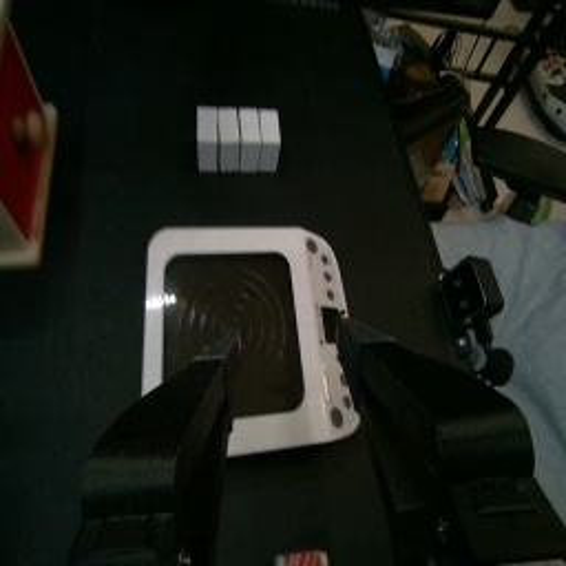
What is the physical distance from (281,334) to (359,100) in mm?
320

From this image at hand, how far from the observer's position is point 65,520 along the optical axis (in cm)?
26.1

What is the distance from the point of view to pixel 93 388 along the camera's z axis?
0.976ft

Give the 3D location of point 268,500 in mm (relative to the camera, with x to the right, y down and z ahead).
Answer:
(-13, 135, 289)

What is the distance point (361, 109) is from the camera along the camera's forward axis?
19.38 inches

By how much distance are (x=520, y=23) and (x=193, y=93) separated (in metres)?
3.23

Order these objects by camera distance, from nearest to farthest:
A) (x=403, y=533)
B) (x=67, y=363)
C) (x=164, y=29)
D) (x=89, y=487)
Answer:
(x=89, y=487) → (x=403, y=533) → (x=67, y=363) → (x=164, y=29)

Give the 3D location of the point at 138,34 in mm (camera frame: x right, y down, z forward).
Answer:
(-196, -254, 462)

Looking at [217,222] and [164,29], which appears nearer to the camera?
[217,222]

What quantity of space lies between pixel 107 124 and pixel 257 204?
18.9cm

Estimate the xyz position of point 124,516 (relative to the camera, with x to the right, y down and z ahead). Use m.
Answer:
(-0.032, 0.035, 0.069)

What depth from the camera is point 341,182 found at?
0.43 meters

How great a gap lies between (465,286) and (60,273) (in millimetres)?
407

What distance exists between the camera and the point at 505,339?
43.1 centimetres

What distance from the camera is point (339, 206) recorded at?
0.42 metres

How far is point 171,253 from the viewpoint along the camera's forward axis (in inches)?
12.50

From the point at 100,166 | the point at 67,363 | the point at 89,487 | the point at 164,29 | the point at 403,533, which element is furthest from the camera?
the point at 164,29

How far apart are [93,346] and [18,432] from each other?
0.07 metres

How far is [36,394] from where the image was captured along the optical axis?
0.944 feet

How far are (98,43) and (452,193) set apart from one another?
1.55 meters

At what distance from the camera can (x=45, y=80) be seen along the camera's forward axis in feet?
1.34

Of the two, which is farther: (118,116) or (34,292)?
(118,116)
